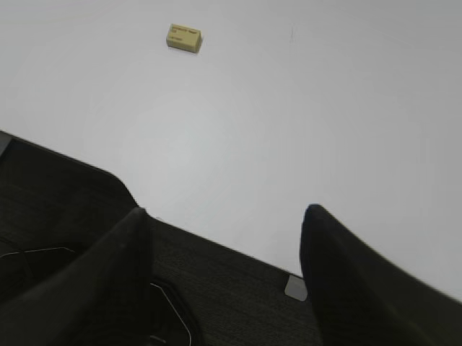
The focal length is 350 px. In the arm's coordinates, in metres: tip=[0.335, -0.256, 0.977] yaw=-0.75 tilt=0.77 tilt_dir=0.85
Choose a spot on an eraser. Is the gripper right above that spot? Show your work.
Eraser: at (182, 37)
Where the gripper would land: (233, 279)
Gap right in the image ≈ -0.047 m
Gap up in the image ≈ 0.222 m
Image right, in the arm's axes = (cos(yaw), sin(yaw)) = (cos(-0.75), sin(-0.75)) = (0.732, -0.682)
Image up, in the arm's axes = (-sin(yaw), cos(yaw)) = (0.682, 0.732)
Move = gap right × image right + gap up × image up = -0.047 × (0.732, -0.682) + 0.222 × (0.682, 0.732) = (0.117, 0.195) m
Target = tip + move = (0.335, -0.256) + (0.117, 0.195) = (0.452, -0.061) m
Distance to move = √(0.117² + 0.195²) = 0.227 m
Lined up (within 0.02 m)? 0.227 ≥ 0.02, so no
